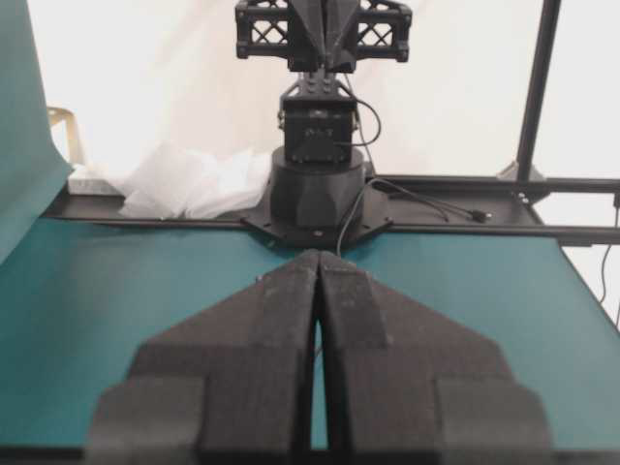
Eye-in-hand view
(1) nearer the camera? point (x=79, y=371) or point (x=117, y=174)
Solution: Point (x=79, y=371).
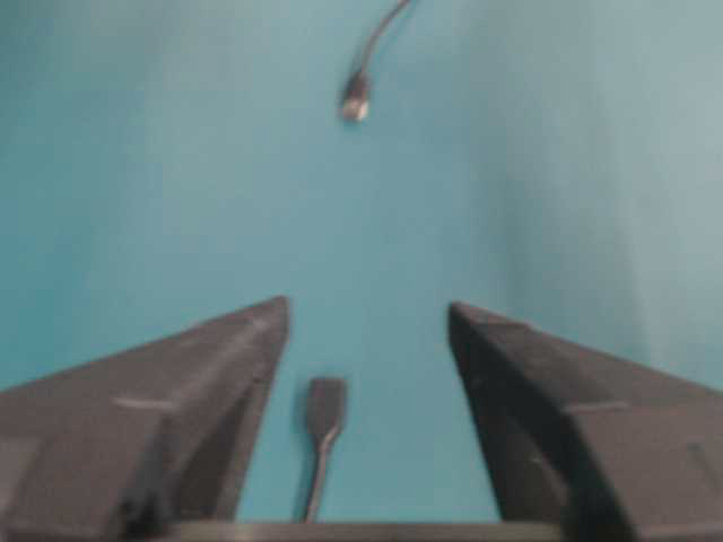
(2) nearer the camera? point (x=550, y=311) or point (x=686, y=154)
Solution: Point (x=550, y=311).
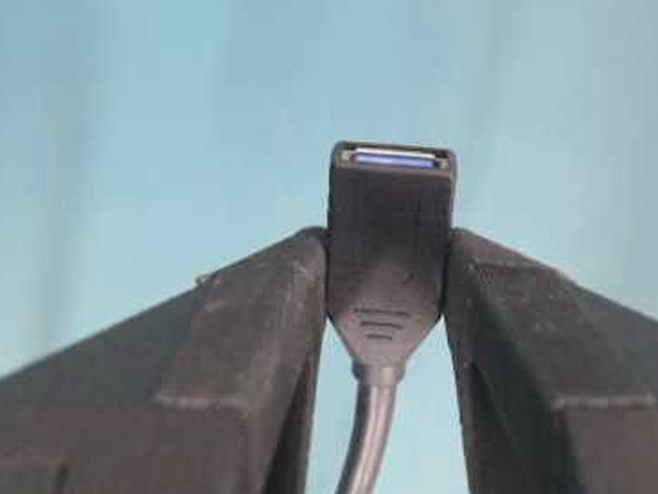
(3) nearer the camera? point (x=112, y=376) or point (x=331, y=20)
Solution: Point (x=112, y=376).
